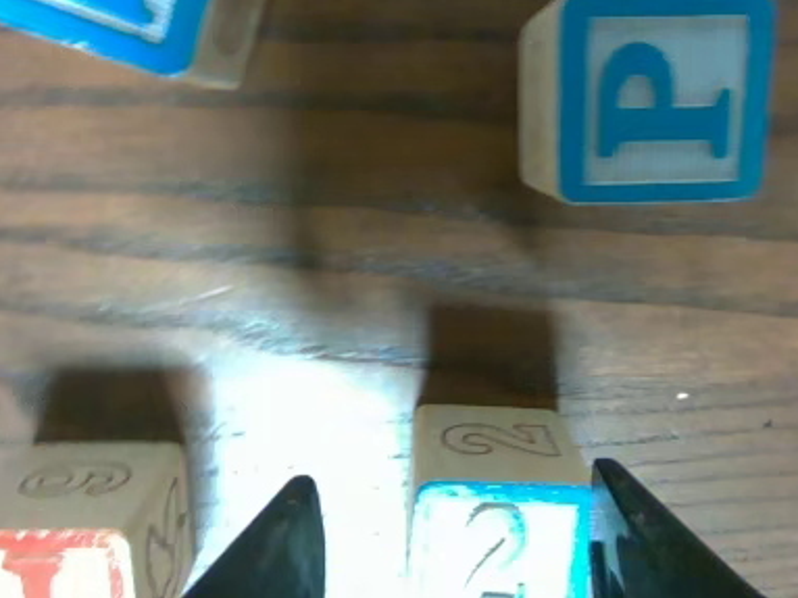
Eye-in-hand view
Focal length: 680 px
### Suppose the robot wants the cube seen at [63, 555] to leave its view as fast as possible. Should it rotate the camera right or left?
right

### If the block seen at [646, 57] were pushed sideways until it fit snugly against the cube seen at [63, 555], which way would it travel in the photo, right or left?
left

